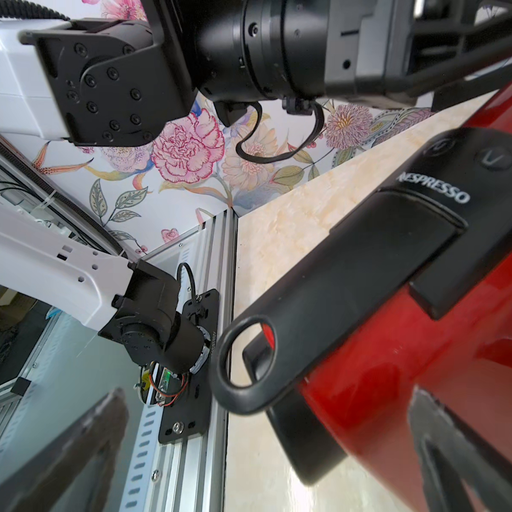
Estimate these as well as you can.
To aim the arm at the black top lever @ column 376, row 266, jog it 3.9 cm to the right and 3.5 cm up.
The forward distance from the fingertips along the gripper's axis to the black top lever @ column 376, row 266 is 2.8 cm.
